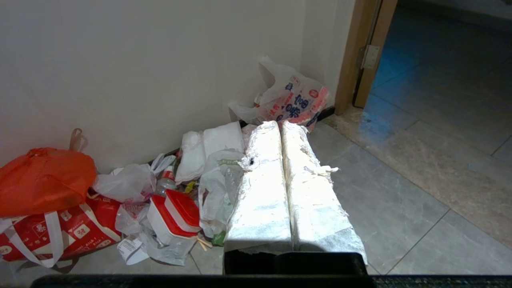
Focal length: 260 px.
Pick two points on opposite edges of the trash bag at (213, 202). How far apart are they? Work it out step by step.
Physical size ≈ 25.9 cm
Endpoints: (205, 235), (228, 150)
Apparent size = √((228 − 205)² + (235 − 150)²) = 88 px
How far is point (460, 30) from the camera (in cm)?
216.1
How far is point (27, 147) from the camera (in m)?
0.723
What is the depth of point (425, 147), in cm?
110.3
